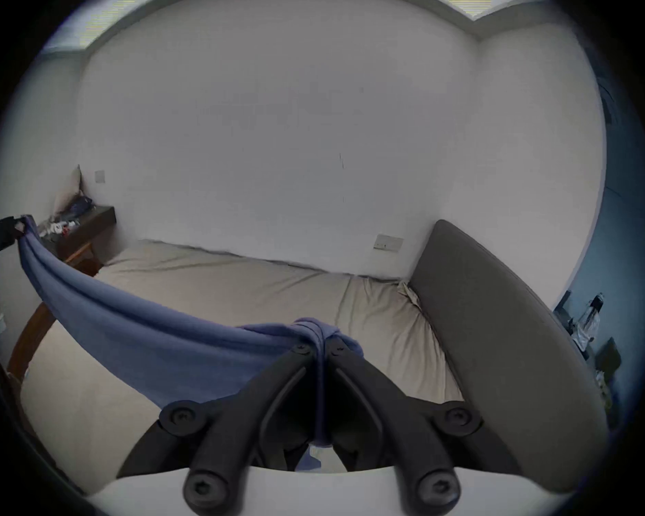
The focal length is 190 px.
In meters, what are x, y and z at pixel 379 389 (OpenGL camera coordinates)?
(0.021, -0.049, -0.060)

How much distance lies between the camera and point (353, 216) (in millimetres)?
1035

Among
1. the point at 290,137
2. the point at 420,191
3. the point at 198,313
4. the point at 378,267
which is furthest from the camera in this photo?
the point at 378,267

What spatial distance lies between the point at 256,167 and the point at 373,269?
36.10 inches

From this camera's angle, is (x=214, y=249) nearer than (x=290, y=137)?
No

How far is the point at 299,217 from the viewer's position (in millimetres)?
1027

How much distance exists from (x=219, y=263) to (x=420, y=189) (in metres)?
1.211

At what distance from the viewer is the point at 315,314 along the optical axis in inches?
34.27

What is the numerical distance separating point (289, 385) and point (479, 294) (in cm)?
89.6

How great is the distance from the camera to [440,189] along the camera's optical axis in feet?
3.134

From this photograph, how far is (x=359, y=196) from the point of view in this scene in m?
0.979

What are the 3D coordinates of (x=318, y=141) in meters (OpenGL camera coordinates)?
(-0.020, 0.558, -0.829)

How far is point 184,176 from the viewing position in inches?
33.51

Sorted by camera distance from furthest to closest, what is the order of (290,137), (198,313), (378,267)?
(378,267) > (290,137) > (198,313)

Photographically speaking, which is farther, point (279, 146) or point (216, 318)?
point (279, 146)

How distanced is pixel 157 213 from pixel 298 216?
0.939 meters

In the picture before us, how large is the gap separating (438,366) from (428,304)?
379 mm

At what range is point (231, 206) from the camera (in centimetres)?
97.1

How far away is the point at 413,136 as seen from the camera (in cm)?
81.0

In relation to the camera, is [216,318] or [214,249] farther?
[214,249]

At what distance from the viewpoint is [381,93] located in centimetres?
69.8

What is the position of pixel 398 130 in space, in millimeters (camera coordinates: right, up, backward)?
(383, 640, -798)

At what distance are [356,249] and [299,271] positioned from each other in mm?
359
